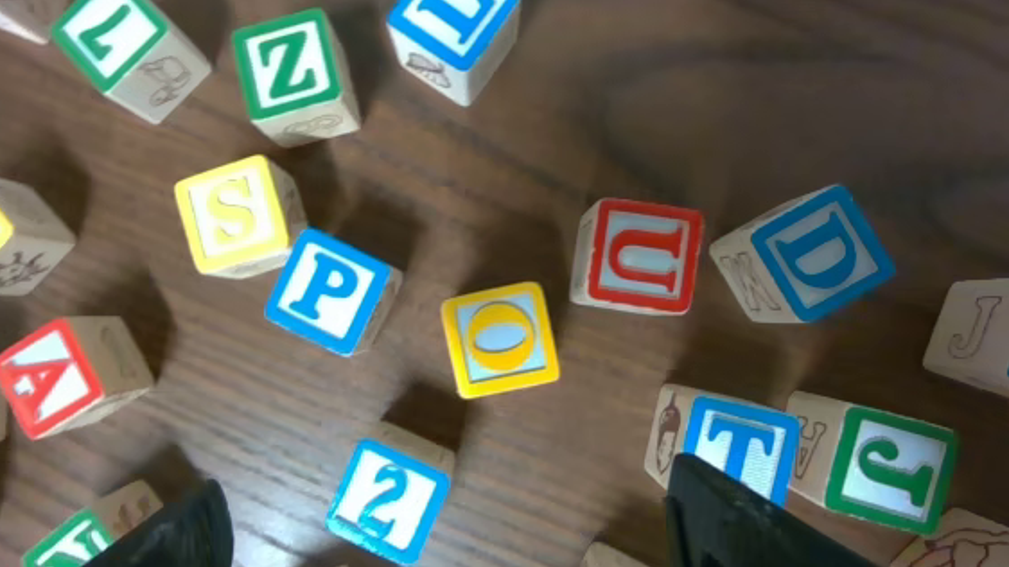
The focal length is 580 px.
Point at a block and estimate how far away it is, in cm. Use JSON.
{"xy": [801, 261], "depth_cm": 16.2}
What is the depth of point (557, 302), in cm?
19.7
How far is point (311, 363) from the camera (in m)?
0.204
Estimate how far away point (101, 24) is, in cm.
18.1
